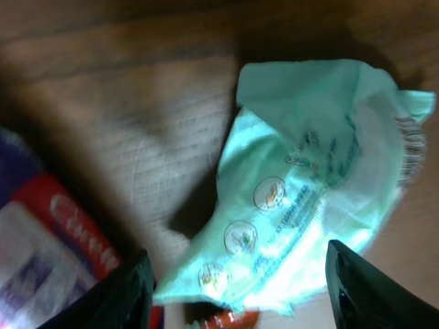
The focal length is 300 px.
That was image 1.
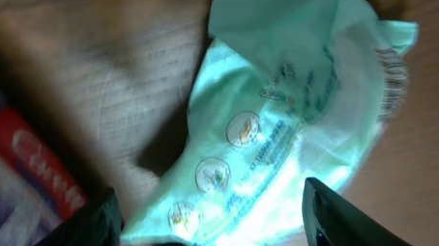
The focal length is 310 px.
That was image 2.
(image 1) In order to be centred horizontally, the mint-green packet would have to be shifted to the left.
